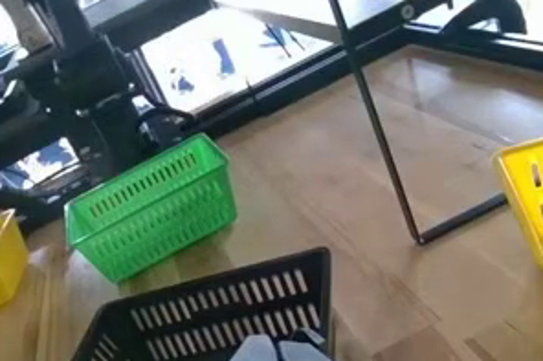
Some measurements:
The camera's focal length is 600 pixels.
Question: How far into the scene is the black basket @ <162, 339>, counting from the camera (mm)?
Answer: 384 mm

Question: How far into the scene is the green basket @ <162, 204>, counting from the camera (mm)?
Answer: 505 mm

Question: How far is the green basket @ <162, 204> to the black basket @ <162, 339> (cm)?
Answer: 15.7 cm

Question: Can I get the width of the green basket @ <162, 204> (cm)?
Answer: 14.2 cm

